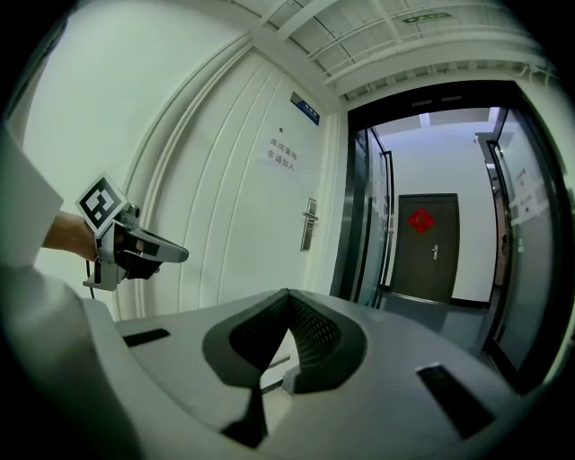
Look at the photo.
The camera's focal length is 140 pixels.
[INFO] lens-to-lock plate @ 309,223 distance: 32.6 in
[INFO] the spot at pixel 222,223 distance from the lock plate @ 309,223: 20.0 in
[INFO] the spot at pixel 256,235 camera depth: 23.9 in
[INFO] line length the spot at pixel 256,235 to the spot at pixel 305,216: 13.2 in
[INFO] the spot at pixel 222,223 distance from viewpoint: 19.6 in
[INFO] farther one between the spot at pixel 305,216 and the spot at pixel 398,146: the spot at pixel 398,146
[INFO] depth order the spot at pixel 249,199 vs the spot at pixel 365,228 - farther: the spot at pixel 365,228
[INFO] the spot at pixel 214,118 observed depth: 17.1 in
